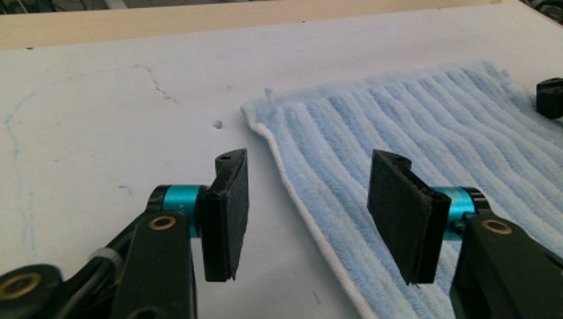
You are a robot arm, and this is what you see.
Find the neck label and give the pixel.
I don't see a neck label.
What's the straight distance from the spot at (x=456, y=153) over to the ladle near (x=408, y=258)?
I'd need a view that shows the ladle, and this one doesn't.
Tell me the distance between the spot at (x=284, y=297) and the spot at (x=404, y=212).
Roughly 67 mm
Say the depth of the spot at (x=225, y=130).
Roughly 166 mm
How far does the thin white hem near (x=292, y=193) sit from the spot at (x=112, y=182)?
Roughly 86 mm
